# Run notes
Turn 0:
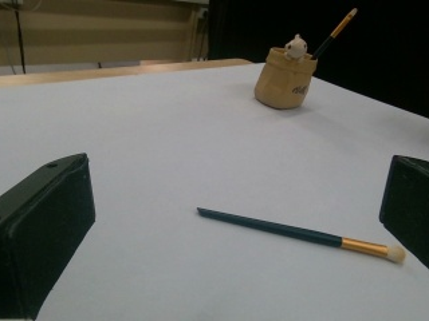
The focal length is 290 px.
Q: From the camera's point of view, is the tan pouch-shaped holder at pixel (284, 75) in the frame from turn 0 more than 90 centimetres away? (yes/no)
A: no
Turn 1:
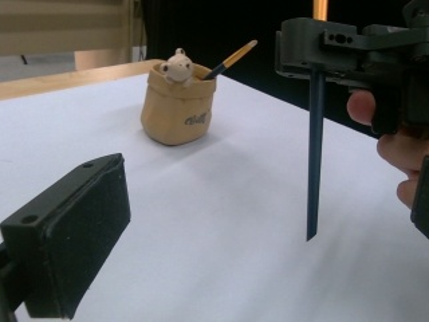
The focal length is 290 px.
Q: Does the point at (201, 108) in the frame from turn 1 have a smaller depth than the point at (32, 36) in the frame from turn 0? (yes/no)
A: yes
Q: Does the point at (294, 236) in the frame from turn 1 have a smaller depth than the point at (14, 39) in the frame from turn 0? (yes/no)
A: yes
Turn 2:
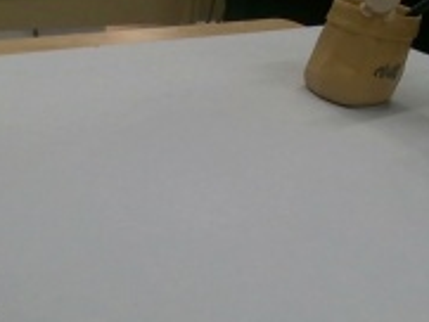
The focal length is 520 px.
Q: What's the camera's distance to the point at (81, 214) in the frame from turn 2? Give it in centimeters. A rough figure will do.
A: approximately 25 centimetres
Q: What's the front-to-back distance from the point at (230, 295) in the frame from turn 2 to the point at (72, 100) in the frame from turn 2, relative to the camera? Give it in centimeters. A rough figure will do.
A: approximately 15 centimetres
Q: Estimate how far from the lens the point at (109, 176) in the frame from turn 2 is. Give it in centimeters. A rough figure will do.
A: approximately 29 centimetres
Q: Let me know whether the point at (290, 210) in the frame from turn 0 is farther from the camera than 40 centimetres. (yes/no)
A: no
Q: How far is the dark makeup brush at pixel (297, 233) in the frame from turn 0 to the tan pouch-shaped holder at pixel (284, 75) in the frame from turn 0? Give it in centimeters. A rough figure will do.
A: approximately 27 centimetres
